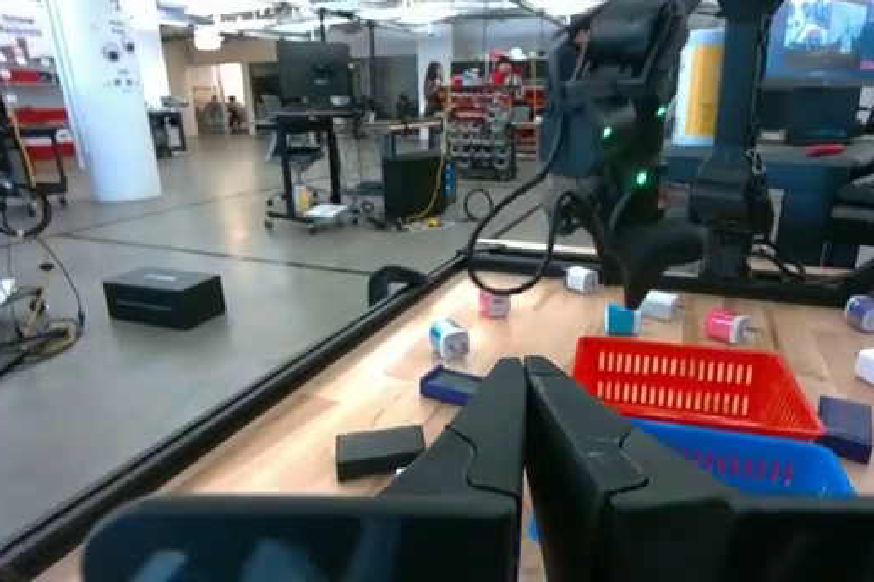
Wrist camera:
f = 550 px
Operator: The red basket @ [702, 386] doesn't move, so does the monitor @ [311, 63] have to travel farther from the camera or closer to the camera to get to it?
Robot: closer
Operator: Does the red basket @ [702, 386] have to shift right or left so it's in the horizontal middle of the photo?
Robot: left
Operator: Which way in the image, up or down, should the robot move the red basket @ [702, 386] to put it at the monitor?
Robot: up
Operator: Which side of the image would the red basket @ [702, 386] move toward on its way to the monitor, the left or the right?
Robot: left
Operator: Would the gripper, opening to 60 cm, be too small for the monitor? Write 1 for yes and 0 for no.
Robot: 0
